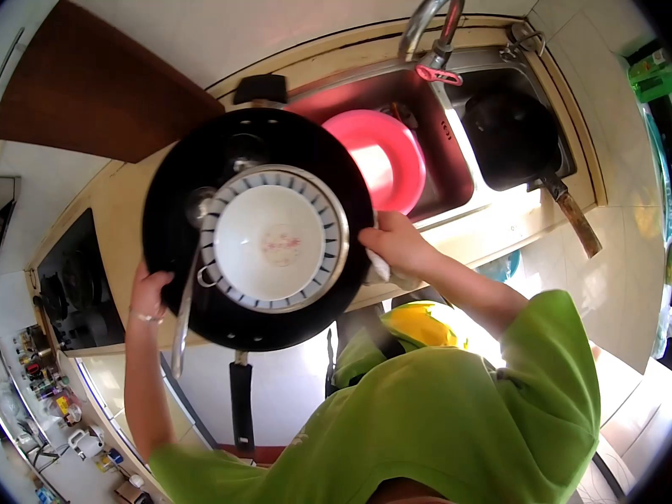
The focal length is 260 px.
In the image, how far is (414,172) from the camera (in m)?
0.594

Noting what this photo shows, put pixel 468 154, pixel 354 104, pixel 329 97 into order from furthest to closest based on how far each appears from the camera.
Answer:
pixel 354 104 > pixel 329 97 > pixel 468 154

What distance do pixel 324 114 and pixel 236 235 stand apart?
0.437 meters

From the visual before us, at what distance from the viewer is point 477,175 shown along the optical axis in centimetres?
47.4

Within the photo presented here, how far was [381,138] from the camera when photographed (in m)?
0.616

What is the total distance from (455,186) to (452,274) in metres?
0.366

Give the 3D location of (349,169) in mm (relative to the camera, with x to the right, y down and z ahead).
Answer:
(17, -102, 309)

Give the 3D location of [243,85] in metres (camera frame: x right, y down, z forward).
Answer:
(-0.127, -0.238, 0.296)

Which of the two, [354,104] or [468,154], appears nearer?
[468,154]

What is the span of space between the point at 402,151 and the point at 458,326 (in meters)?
0.424

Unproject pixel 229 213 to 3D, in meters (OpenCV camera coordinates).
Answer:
(-0.120, -0.043, 0.274)

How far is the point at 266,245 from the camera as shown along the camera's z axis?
32.2 cm

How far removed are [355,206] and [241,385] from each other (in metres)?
0.287

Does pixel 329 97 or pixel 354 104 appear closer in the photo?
pixel 329 97

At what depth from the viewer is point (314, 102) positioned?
0.520 meters

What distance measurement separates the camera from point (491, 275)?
945mm

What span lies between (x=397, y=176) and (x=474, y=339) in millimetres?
435

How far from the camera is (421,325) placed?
0.437 meters

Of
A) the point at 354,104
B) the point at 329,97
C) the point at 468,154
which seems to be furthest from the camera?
the point at 354,104

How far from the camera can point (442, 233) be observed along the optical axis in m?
0.482

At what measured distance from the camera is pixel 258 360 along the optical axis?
4.139 feet

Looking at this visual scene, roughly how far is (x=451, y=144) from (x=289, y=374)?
1262 mm
